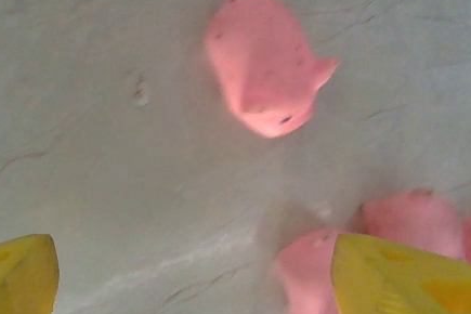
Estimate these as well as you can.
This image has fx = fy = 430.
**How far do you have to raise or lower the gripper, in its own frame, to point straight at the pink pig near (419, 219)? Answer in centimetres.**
down 2.4

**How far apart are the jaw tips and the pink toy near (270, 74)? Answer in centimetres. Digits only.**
5.7

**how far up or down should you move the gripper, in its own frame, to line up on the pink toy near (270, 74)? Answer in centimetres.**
up 2.4

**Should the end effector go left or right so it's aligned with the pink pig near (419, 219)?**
right

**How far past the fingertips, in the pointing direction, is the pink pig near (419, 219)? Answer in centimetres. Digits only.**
3.8

